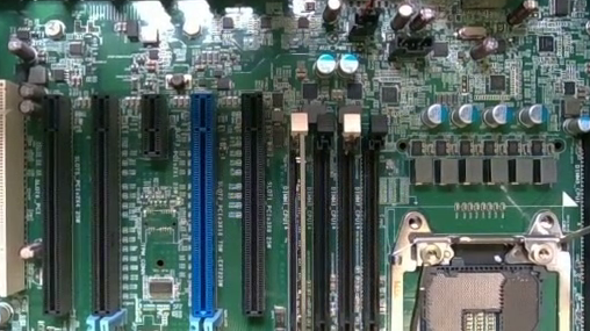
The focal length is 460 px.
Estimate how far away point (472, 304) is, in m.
0.191
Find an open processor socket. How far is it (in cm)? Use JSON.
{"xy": [477, 314], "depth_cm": 19.1}
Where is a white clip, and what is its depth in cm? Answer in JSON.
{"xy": [300, 122], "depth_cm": 17.4}
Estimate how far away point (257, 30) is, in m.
0.193
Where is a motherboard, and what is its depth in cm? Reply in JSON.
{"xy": [164, 256], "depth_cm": 19.3}
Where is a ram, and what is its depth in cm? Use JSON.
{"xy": [302, 256], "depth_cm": 18.7}
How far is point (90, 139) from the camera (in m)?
0.193
